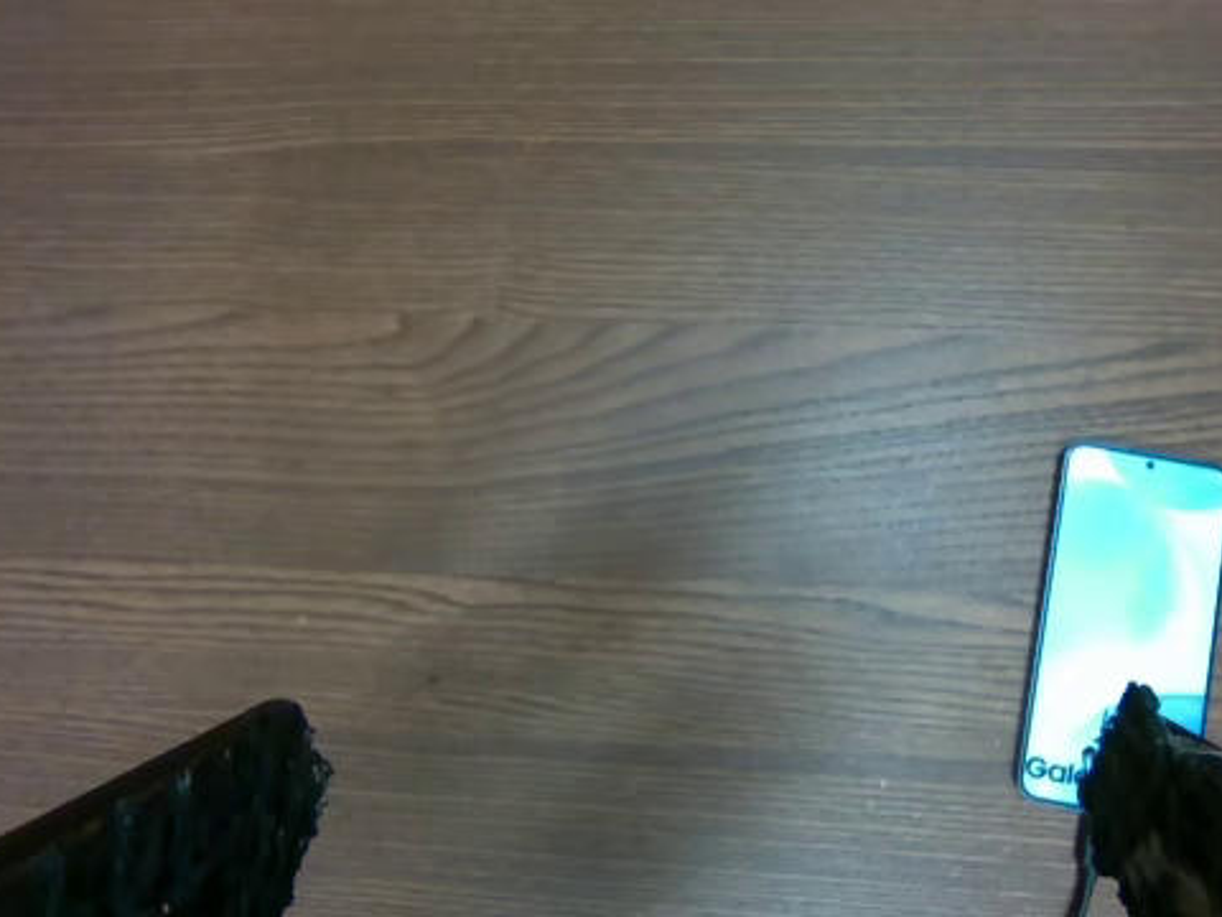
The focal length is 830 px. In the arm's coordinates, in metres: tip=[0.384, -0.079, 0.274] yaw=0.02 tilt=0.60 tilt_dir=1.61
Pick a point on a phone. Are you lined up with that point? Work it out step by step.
Phone: pixel (1144, 505)
Going straight down, the gripper lands at: (724, 624)
Offset right in the picture ~ 0.186 m
Offset up in the picture ~ 0.053 m
Picture right, in the arm's axes = (cos(yaw), sin(yaw)) = (cos(0.02), sin(0.02)) = (1.000, 0.020)
Picture up, in the arm's axes = (-sin(yaw), cos(yaw)) = (-0.020, 1.000)
Move = offset right * picture right + offset up * picture up = 0.186 * (1.000, 0.020) + 0.053 * (-0.020, 1.000) = (0.185, 0.057) m
Goal = tip + move = (0.384, -0.079) + (0.185, 0.057) = (0.569, -0.022) m
Length of the move = sqrt(0.185**2 + 0.057**2) = 0.194 m
Lined up (within 0.02 m)? 0.194 >= 0.02, so no
